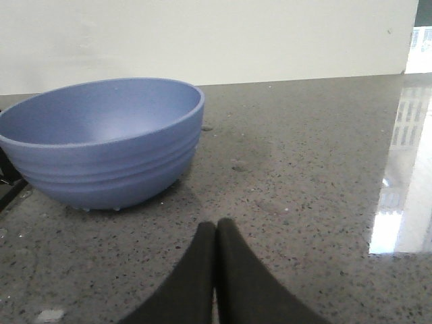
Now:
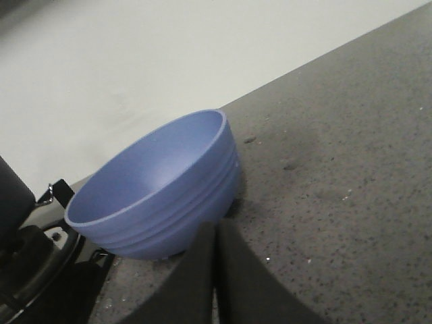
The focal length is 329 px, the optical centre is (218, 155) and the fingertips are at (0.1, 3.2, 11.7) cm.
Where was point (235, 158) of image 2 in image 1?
[197, 141]
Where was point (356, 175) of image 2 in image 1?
[296, 198]
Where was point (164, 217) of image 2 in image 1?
[110, 168]
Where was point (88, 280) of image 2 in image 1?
out of view
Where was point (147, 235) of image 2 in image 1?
[83, 180]
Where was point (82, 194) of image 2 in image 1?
[18, 109]
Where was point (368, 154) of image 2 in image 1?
[311, 183]
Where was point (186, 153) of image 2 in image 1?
[143, 116]
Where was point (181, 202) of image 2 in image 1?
[133, 161]
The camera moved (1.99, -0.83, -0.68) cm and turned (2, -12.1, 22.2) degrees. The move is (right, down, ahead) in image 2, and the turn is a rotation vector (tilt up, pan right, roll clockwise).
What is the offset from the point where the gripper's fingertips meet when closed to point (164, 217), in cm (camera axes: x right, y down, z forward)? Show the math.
Same point in image 1: (110, 168)
Lens distortion: small
Corrected for the turn = (110, 168) rotated by (-2, 12.1, -22.2) degrees = (195, 204)
Disparity in x = 195 - 164 = 31 px
Pixels from centre = 195 - 218 = -23 px
Depth = (focal length * move right - pixels from centre * move ahead) / disparity = (329 * 1.99 - (-23) * (-0.68)) / 31 = (654.71 - 15.64) / 31 = 639.07 / 31 = 20.6 cm
Right of the camera = (x - centre x) * depth / focal length = (164 - 218) * 20.6 / 329 = -3.4 cm
Down from the camera = (y - centre y) * depth / focal length = (217 - 155) * 20.6 / 329 = 3.9 cm
Offset = (right, down, depth) - fingertips = (-3.4, 3.9, 20.6) - (0.1, 3.2, 11.7) = (-3.5, 0.7, 8.9) cm
Would closing now pinch that exact spot? no
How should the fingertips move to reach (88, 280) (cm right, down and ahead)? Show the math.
Same point in image 1: out of view, so can't triangulate
Depth by eye ~ 29.9 cm
Right of the camera = (x - centre x) * depth / focal length = (88 - 218) * 29.9 / 329 = -11.8 cm
Down from the camera = (y - centre y) * depth / focal length = (280 - 155) * 29.9 / 329 = 11.4 cm
Offset = (right, down, depth) - fingertips = (-11.8, 11.4, 29.9) - (0.1, 3.2, 11.7) = (-11.9, 8.2, 18.2) cm
Would closing now pinch that exact spot? no
